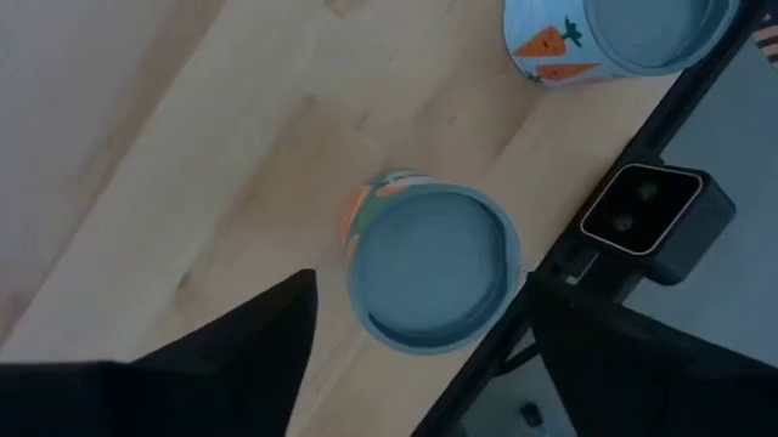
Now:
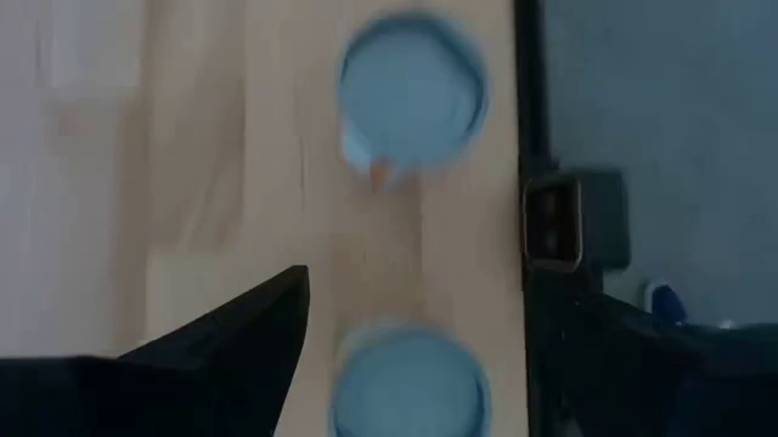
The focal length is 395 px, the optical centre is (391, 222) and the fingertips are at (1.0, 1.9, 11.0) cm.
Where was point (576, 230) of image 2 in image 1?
[667, 226]
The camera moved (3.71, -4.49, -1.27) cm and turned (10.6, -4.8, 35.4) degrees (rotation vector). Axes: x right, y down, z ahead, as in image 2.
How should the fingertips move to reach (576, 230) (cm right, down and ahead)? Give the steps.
Match in image 1: (667, 226)
Lens distortion: small
Corrected for the turn = (667, 226) rotated by (-10.6, 4.8, -35.4) degrees = (681, 119)
Parallax in y = 119 − 230 = -111 px
Pixels from centre = 119 − 222 = -103 px
Depth = (focal length × move down − pixels from centre × move ahead) / parallax = (395 × (-4.49) − (-103) × (-1.27)) / (-111) = (-1773.55 − 130.81) / (-111) = -1904.36 / (-111) = 17.2 cm
Right of the camera = (x − centre x) × depth / focal length = (576 − 391) × 17.2 / 395 = 8.1 cm
Down from the camera = (y − centre y) × depth / focal length = (230 − 222) × 17.2 / 395 = 0.3 cm
Offset = (right, down, depth) − fingertips = (8.1, 0.3, 17.2) − (1.0, 1.9, 11.0) = (7.1, -1.6, 6.2) cm
If I closed now, would that point be between the fingertips? no
